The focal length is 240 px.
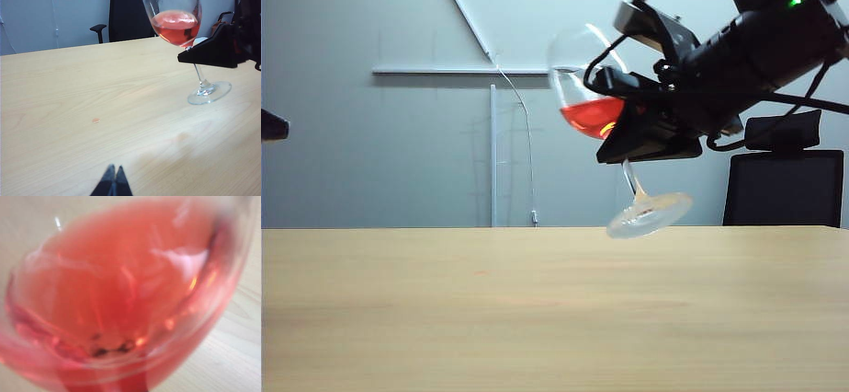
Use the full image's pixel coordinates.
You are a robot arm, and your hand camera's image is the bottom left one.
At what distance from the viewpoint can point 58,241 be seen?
0.373 m

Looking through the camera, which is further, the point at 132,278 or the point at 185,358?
the point at 132,278

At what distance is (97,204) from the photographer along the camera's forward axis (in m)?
0.421

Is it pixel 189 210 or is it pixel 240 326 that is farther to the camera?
pixel 189 210

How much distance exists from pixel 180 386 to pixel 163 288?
0.117 meters

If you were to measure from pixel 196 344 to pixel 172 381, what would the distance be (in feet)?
0.148

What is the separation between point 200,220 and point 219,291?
0.144 meters

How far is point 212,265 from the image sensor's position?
1.016 ft

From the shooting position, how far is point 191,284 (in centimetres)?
29.3

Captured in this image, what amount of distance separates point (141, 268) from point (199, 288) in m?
0.083

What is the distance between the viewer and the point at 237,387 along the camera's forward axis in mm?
210

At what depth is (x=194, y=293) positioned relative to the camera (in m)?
0.284

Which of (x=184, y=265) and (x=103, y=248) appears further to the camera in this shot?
(x=103, y=248)

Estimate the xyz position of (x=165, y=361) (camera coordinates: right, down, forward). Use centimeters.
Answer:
(3.5, 6.7, 23.9)

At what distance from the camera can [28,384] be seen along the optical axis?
0.821 feet

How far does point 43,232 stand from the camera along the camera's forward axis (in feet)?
1.267

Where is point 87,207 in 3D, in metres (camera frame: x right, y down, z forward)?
(-0.074, -0.148, 0.416)
